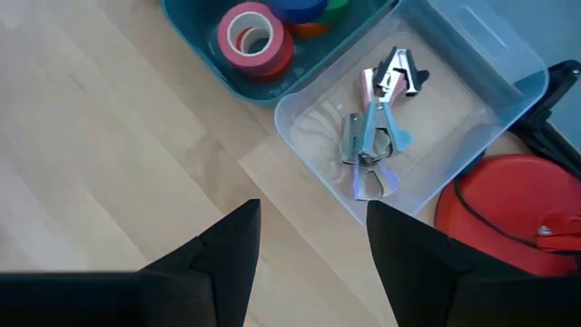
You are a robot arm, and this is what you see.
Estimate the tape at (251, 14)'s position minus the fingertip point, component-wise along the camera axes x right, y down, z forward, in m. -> (-0.046, -0.155, 0.163)
